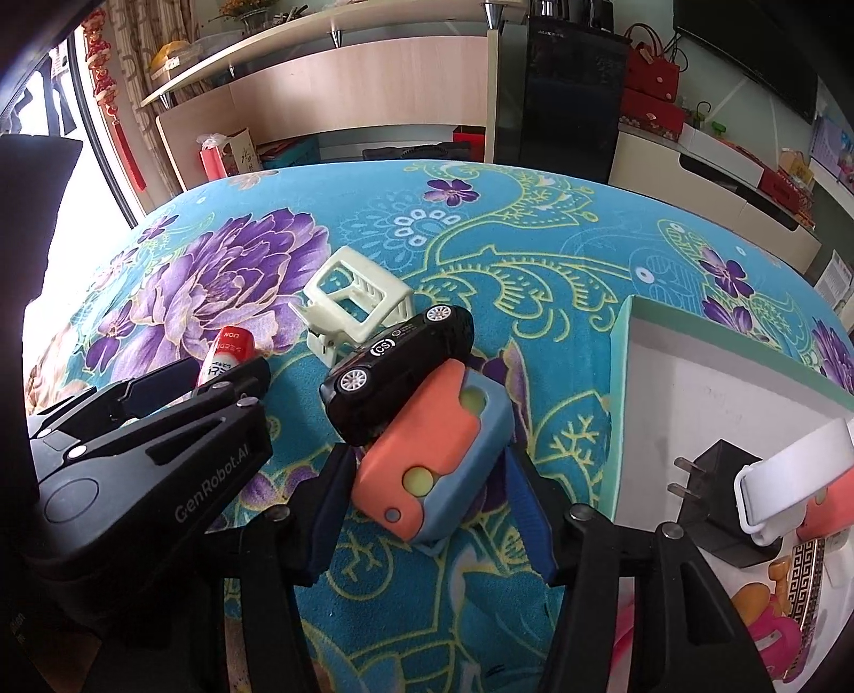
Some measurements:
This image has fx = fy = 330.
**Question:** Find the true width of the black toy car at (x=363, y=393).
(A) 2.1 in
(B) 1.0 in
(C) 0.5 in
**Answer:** (B) 1.0 in

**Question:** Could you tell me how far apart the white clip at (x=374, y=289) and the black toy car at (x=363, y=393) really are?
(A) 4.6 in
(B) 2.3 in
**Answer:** (B) 2.3 in

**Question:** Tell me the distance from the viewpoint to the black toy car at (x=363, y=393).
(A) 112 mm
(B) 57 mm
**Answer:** (A) 112 mm

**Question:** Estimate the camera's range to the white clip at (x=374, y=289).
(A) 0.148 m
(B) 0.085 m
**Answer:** (A) 0.148 m

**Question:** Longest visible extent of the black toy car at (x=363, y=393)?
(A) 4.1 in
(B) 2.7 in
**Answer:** (B) 2.7 in

